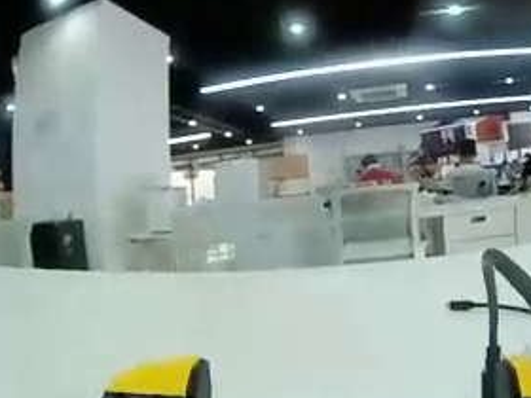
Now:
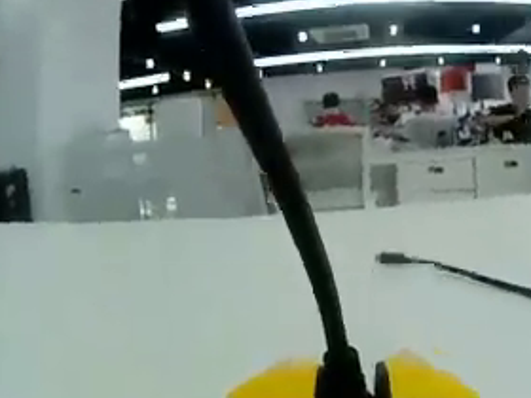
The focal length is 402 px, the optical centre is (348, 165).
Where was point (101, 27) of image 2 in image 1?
[150, 89]
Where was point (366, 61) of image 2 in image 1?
[404, 116]
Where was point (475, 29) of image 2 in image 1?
[508, 80]
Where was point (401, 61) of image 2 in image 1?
[437, 114]
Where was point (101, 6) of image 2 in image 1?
[150, 70]
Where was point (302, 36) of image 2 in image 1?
[342, 96]
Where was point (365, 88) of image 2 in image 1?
[404, 141]
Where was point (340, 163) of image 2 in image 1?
[389, 217]
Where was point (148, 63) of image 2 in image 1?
[191, 123]
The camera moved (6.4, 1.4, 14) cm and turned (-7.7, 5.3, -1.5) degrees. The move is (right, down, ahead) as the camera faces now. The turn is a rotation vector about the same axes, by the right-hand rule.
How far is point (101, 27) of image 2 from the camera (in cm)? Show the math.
Match in image 1: (150, 89)
Lens distortion: too large to triangulate
Estimated depth ≈ 255.9 cm
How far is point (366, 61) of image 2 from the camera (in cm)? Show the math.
Match in image 1: (404, 116)
Lens distortion: small
Without the rotation = (404, 116) rotated by (7.7, -5.3, 1.5) degrees = (369, 62)
Parallax in x = 369 - 366 = 3 px, too small to triangulate
Estimated depth ≈ 525.8 cm
